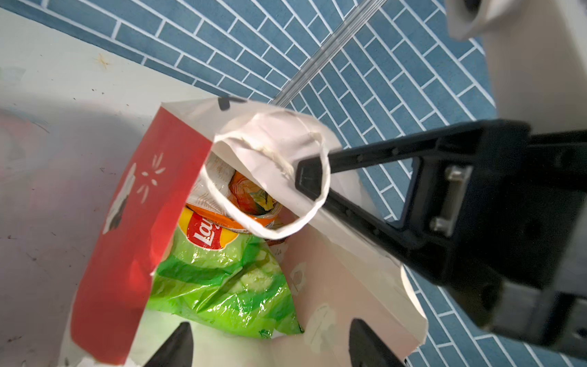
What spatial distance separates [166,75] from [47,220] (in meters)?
0.365

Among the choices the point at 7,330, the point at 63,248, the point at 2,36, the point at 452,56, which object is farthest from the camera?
the point at 452,56

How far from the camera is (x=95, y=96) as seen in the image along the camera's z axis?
0.320 m

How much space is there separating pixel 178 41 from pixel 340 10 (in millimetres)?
430

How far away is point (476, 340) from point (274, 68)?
81.7 centimetres

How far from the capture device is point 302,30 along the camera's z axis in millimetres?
632

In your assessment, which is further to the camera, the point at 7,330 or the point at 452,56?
the point at 452,56

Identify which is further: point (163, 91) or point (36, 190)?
point (163, 91)

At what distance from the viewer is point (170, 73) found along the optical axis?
19.97 inches

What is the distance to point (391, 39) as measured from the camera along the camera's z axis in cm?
66.1

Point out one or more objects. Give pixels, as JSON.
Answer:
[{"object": "paper bag", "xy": [128, 243]}, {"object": "orange packet", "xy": [253, 196]}]

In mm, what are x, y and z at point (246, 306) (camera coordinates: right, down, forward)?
(-50, 119, 228)

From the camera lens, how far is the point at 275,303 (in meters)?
0.244

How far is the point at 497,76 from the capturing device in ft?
0.368

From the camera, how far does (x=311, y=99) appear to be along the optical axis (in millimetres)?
768

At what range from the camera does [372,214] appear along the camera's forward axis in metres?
0.121

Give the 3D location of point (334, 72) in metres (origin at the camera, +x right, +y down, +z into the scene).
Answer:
(0.118, -0.308, 0.732)

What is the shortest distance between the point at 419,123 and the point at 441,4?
0.255m
